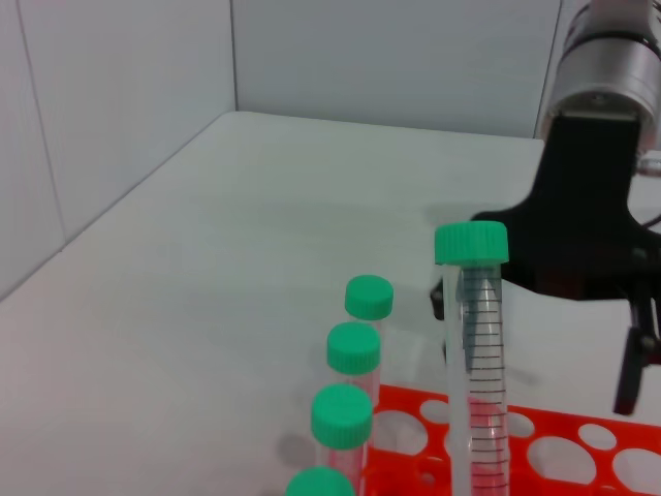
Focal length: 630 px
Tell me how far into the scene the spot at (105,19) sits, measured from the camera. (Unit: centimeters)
about 49.9 centimeters
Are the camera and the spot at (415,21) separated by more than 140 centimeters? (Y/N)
N
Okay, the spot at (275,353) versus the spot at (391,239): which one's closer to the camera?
the spot at (275,353)
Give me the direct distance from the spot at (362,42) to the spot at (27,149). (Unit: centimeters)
about 42.8 centimeters
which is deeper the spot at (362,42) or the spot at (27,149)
the spot at (362,42)
